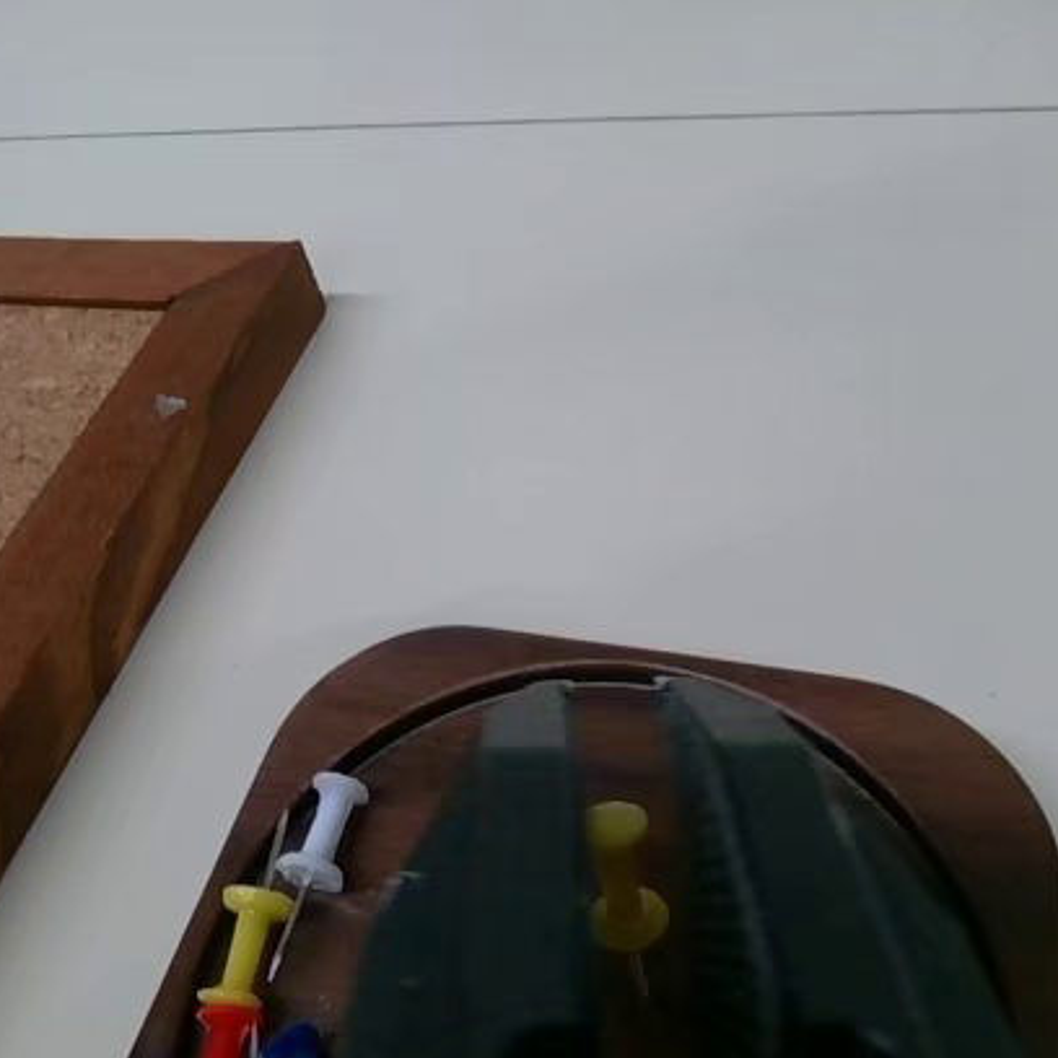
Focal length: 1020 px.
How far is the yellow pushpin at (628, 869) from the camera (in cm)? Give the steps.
Physical span ~ 1.7 cm
Opposite edges: (626, 801), (631, 970)
Span in the image = sqrt((631 - 626)**2 + (970 - 801)**2) = 169 px
Distance = focal length * physical span / span in the image = 1020 * 1.7 / 169 = 10.3 cm
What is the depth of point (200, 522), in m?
0.172
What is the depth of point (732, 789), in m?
0.075
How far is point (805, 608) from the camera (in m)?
0.145
